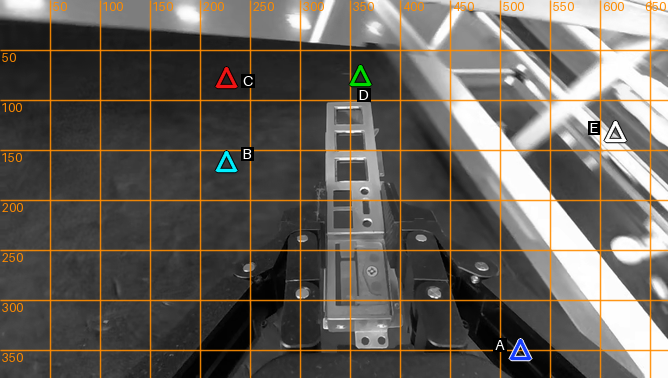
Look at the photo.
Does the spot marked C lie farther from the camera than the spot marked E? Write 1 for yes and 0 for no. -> 0
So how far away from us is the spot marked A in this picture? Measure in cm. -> Around 8.9 centimetres.
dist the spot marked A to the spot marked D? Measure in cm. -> I get 34.4 centimetres.
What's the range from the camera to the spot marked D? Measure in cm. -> Around 38.5 centimetres.
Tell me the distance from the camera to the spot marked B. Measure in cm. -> Looks like 25.9 centimetres.
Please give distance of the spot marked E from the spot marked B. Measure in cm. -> It comes to 85.3 centimetres.
